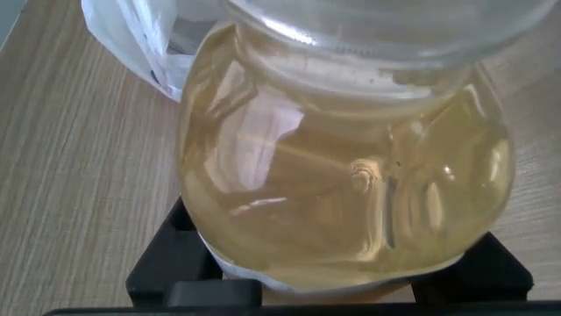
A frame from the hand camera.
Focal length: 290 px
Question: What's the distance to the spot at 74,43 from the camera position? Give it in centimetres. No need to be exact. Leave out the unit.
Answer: 26

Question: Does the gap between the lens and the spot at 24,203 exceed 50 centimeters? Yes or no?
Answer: No

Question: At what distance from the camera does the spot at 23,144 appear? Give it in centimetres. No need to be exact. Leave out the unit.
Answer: 21

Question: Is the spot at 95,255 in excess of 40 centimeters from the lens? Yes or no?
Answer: No

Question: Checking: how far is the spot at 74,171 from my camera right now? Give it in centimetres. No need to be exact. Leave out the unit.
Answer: 22

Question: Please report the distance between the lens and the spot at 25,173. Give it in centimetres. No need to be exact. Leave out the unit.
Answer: 20

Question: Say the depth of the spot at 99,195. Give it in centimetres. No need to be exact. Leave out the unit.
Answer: 22

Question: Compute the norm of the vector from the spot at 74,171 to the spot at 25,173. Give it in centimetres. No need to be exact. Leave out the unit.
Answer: 3

